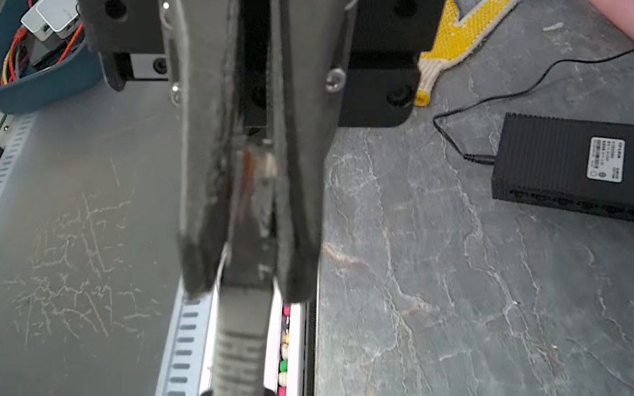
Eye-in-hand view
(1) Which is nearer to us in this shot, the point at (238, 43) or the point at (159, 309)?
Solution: The point at (238, 43)
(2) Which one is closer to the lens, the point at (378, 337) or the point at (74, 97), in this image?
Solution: The point at (378, 337)
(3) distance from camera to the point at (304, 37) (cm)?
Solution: 7.9 centimeters
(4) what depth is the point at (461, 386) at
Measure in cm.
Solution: 36.0 centimeters
